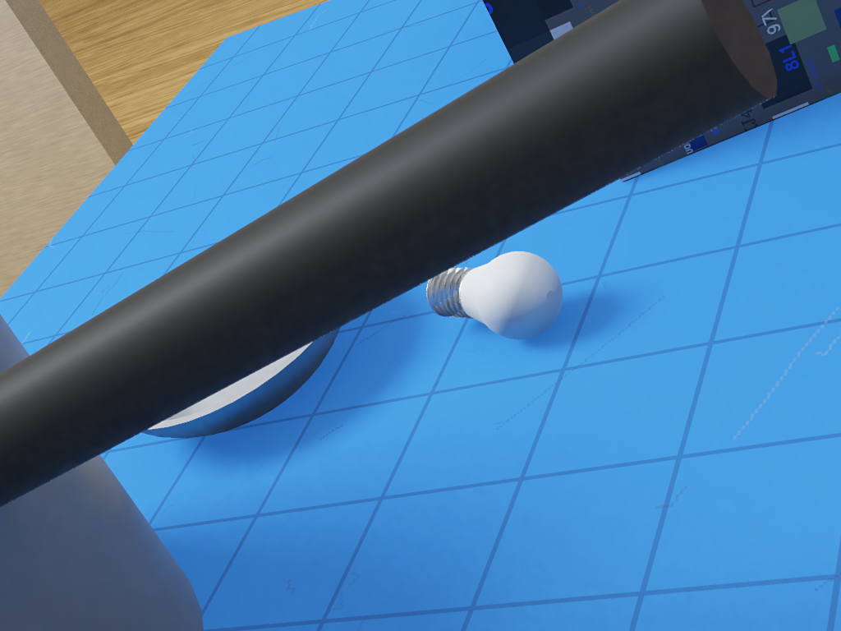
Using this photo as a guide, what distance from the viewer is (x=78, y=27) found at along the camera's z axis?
13.133ft

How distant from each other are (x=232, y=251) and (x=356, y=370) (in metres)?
0.187

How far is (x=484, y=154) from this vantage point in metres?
0.204

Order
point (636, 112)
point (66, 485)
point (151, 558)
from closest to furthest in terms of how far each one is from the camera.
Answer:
point (636, 112), point (66, 485), point (151, 558)

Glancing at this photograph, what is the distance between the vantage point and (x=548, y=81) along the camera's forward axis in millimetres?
199

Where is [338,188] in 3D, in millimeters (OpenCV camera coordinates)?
(-12, -19, 219)

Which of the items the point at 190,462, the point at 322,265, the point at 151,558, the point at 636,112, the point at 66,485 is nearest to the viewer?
the point at 636,112

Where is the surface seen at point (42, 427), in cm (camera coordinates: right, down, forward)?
(-6.6, 2.0, 25.3)

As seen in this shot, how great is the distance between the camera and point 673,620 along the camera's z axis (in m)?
0.278

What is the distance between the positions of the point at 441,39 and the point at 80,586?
1.185 feet

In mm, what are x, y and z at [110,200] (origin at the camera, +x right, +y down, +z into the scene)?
(-137, -51, 643)

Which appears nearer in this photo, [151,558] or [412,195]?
[412,195]

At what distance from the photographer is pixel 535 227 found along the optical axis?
1.424 feet

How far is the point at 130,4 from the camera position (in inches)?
154.64

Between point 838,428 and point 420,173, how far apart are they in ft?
0.433

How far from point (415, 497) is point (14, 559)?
102 mm

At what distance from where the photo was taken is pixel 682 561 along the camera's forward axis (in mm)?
290

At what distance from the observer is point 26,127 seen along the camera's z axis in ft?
5.446

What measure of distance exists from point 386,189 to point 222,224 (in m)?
0.351

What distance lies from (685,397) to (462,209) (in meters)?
0.140

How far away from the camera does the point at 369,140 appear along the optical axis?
1.823 feet

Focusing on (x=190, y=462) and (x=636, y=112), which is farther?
(x=190, y=462)

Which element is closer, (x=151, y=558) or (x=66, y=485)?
(x=66, y=485)
